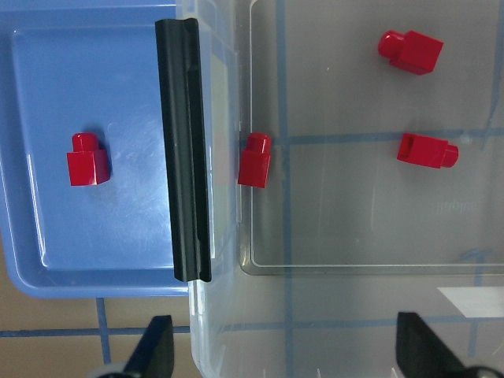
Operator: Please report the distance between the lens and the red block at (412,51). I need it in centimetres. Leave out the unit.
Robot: 37
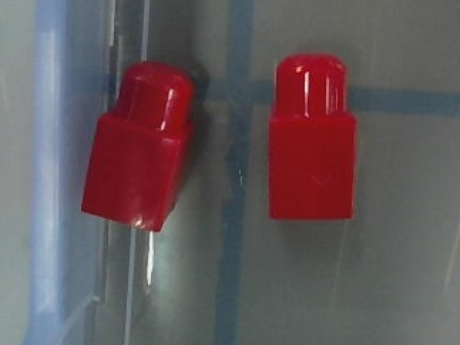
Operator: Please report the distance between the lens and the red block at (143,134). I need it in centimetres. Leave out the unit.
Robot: 23
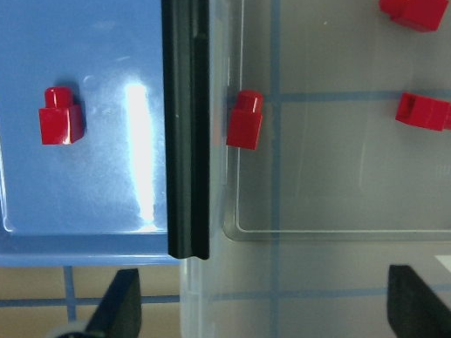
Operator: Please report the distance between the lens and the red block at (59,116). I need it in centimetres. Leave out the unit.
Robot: 40
